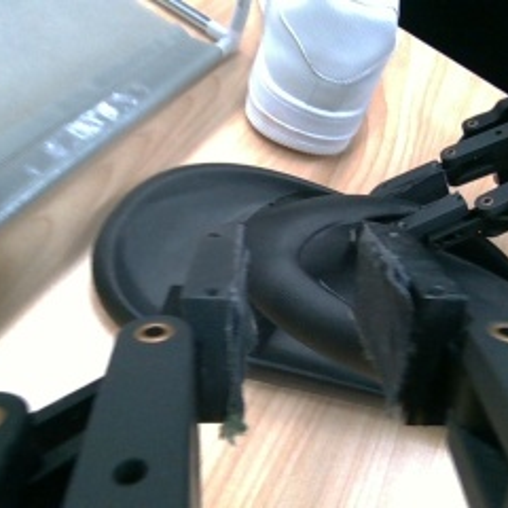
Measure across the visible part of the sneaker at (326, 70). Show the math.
Real span ~ 7.7 cm
Opposite edges: (256, 55), (378, 82)
Span in pixels = sqrt((378 - 256)**2 + (82 - 55)**2) = 125 px
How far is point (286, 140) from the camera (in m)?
0.301
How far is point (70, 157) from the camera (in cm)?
25.6
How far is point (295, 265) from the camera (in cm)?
18.8
